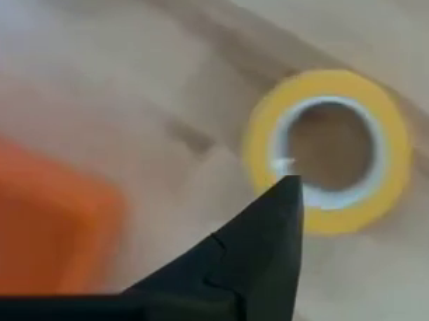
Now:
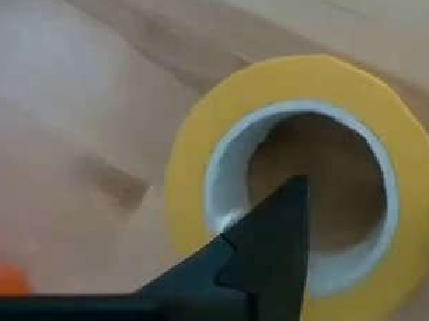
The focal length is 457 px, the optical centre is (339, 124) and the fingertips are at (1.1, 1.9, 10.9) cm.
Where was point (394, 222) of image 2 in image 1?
[383, 169]
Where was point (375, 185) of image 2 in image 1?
[368, 151]
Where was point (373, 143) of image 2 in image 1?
[372, 123]
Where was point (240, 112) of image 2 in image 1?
[299, 100]
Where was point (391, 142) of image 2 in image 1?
[385, 123]
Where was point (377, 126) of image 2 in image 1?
[378, 114]
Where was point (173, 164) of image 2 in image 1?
[247, 132]
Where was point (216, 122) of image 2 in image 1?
[283, 105]
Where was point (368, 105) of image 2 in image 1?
[374, 101]
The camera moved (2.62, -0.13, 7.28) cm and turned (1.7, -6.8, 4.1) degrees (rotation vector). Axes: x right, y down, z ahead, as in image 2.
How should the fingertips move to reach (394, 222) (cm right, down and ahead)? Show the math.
Same point in image 1: (383, 169)
Lens distortion: small
With the camera's turn undone = (383, 169) rotated by (-1.7, 6.8, -4.1) degrees = (443, 178)
Parallax in x = 443 - 394 = 49 px
Pixels from centre = 443 - 339 = 104 px
Depth = (focal length × move right - pixels from centre × move ahead) / parallax = (457 × 2.62 - 104 × 7.28) / 49 = (1197.34 - 757.12) / 49 = 440.22 / 49 = 9.0 cm
Right of the camera = (x - centre x) × depth / focal length = (394 - 339) × 9.0 / 457 = 1.1 cm
Down from the camera = (y - centre y) × depth / focal length = (222 - 124) × 9.0 / 457 = 1.9 cm
Offset = (right, down, depth) - fingertips = (1.1, 1.9, 9.0) - (1.1, 1.9, 10.9) = (0.0, 0.0, -1.9) cm
Is that point where the fingertips would close? yes
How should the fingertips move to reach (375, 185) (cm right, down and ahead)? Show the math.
Same point in image 1: (368, 151)
Lens distortion: small
With the camera's turn undone = (368, 151) rotated by (-1.7, 6.8, -4.1) degrees = (426, 161)
Parallax in x = 426 - 375 = 51 px
Pixels from centre = 426 - 339 = 87 px
Depth = (focal length × move right - pixels from centre × move ahead) / parallax = (457 × 2.62 - 87 × 7.28) / 51 = (1197.34 - 633.36) / 51 = 563.98 / 51 = 11.1 cm
Right of the camera = (x - centre x) × depth / focal length = (375 - 339) × 11.1 / 457 = 0.9 cm
Down from the camera = (y - centre y) × depth / focal length = (185 - 124) × 11.1 / 457 = 1.5 cm
Offset = (right, down, depth) - fingertips = (0.9, 1.5, 11.1) - (1.1, 1.9, 10.9) = (-0.2, -0.4, 0.2) cm
Is that point where the fingertips would close? yes
